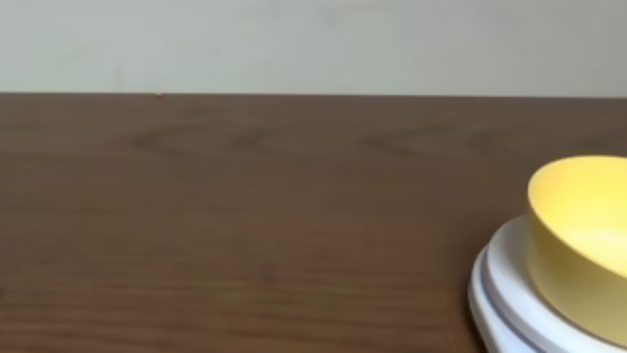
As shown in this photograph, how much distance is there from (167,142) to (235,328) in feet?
0.733

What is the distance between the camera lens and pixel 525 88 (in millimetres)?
661

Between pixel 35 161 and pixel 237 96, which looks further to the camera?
pixel 237 96

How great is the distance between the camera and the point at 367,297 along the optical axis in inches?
14.54

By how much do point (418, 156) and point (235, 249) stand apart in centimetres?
19.9

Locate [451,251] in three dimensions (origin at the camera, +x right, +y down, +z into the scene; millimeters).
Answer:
(89, 49, 418)

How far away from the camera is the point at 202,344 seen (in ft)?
1.065

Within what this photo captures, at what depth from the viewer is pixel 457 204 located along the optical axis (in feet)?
1.543

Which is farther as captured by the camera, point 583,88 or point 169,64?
point 583,88

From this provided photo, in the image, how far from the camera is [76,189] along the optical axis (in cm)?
44.4

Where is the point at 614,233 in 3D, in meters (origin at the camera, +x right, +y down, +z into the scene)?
(0.166, 0.032, 0.363)

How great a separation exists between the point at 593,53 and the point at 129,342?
0.543m

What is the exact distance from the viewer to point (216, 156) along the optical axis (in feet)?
1.646

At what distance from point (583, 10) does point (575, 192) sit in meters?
0.341

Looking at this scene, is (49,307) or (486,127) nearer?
(49,307)

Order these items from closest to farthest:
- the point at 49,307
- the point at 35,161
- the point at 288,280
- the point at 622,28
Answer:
the point at 49,307 → the point at 288,280 → the point at 35,161 → the point at 622,28

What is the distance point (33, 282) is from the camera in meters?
0.352

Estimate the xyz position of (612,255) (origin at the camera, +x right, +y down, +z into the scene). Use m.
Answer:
(0.163, 0.043, 0.357)

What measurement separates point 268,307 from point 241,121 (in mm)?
246

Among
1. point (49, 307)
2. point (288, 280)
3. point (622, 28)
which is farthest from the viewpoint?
point (622, 28)

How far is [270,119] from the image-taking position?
572mm

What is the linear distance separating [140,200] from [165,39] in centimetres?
20.3

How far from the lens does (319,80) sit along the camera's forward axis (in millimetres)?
622
